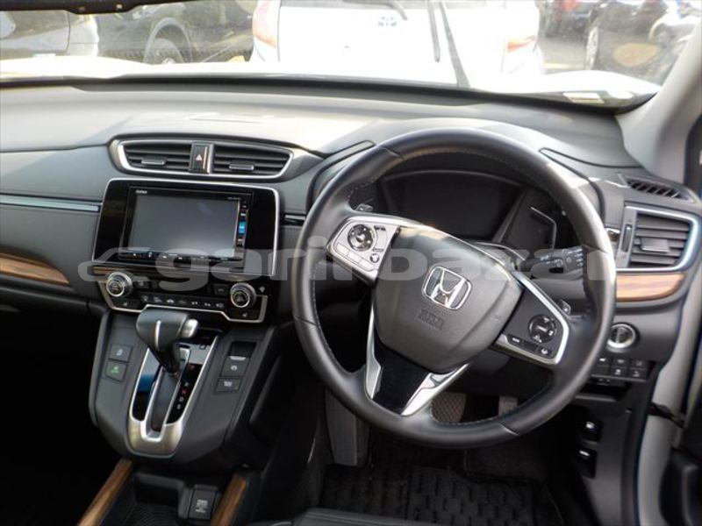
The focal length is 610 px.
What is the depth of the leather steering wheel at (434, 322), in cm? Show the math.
Edges: (291, 288), (615, 288)
Physical span ~ 38.7 cm
Span in pixels = 615 - 291 = 324 px
Distance = focal length * physical span / span in pixels = 610 * 38.7 / 324 = 72.9 cm
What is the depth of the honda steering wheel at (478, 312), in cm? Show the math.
Edges: (290, 286), (616, 286)
Physical span ~ 38.9 cm
Span in pixels = 616 - 290 = 326 px
Distance = focal length * physical span / span in pixels = 610 * 38.9 / 326 = 72.8 cm
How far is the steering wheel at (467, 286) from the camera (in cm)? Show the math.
Edges: (292, 286), (617, 286)
Physical span ~ 38.8 cm
Span in pixels = 617 - 292 = 325 px
Distance = focal length * physical span / span in pixels = 610 * 38.8 / 325 = 72.8 cm
